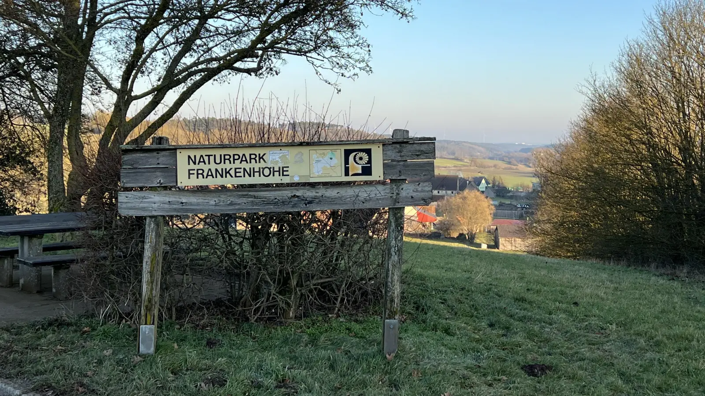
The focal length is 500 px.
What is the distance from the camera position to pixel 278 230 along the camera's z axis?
17.5 ft

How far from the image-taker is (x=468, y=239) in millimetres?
47281

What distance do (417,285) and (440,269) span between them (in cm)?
229

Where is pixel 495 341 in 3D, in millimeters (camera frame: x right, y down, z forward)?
(1465, 1474, 5160)

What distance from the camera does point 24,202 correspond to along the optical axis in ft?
50.8

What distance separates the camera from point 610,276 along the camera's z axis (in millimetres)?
10508

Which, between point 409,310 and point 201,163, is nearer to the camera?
point 201,163

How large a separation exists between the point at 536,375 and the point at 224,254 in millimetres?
3185

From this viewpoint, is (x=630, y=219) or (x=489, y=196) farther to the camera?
(x=489, y=196)

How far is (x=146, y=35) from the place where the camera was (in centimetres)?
1259

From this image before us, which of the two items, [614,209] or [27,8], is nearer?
[27,8]

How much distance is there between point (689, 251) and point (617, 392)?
47.2 ft

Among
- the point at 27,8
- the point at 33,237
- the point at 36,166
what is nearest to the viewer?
the point at 33,237

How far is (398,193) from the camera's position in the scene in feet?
15.3

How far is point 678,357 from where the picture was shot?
4902 millimetres

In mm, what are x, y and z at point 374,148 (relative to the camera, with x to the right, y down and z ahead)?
(200, -454, 4594)

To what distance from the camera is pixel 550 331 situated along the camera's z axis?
5.54 meters

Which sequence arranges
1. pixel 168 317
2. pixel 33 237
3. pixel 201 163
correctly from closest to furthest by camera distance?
pixel 201 163 → pixel 168 317 → pixel 33 237

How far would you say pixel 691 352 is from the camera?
5023 millimetres

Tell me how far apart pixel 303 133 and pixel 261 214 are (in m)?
1.05

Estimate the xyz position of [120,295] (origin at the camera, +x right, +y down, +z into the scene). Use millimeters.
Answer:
(-2446, 1034, 5293)

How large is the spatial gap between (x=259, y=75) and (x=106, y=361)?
11.2m

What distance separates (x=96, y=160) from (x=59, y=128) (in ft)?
26.1
